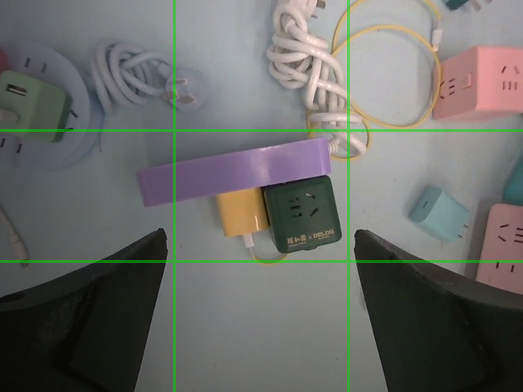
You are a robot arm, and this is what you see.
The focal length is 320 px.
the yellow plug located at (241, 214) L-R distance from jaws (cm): 2 to the left
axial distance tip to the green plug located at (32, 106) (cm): 10
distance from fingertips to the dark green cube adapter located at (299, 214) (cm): 12
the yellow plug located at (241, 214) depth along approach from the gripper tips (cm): 9
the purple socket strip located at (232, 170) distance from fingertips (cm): 12
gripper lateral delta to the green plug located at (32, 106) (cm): 15 to the left
